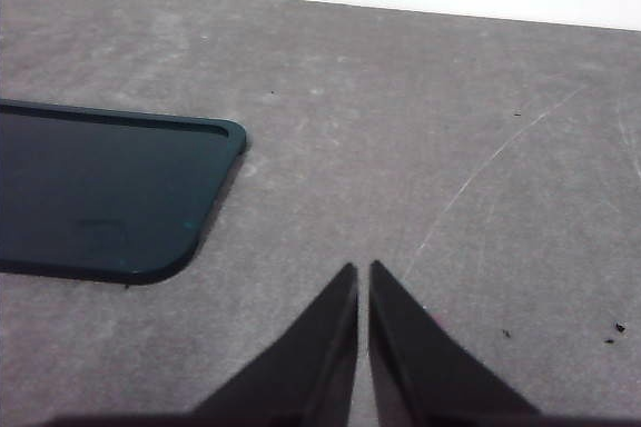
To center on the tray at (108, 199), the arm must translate left.
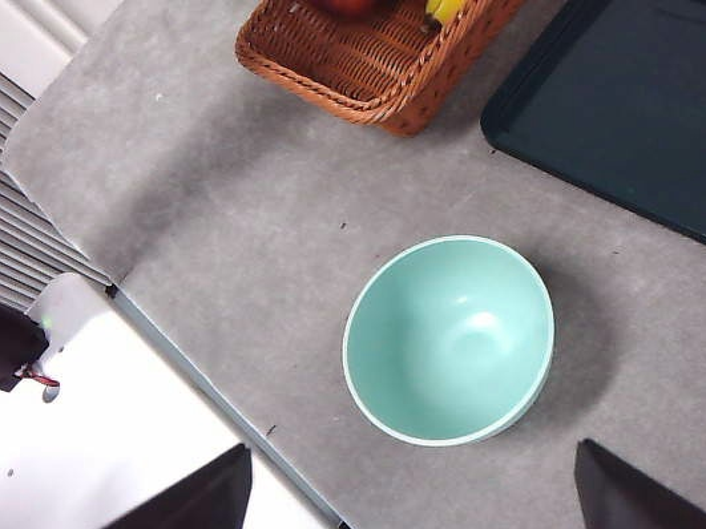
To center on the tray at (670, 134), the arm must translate right.
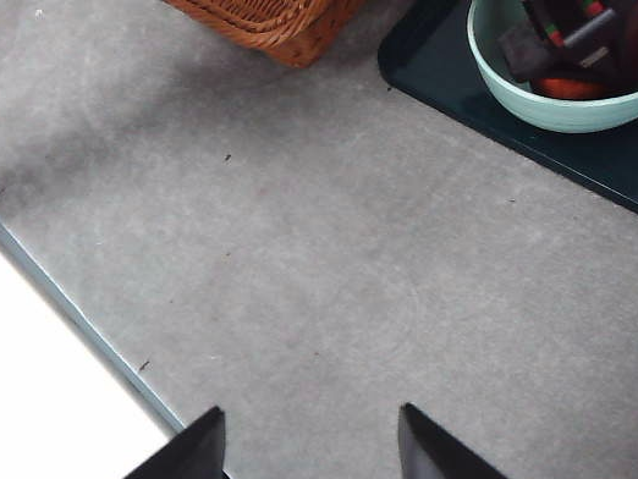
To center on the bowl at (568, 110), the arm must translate right.
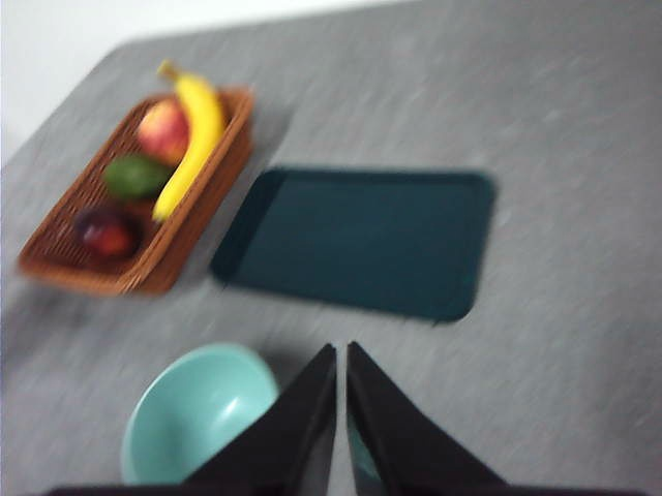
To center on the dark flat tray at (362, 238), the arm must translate right.
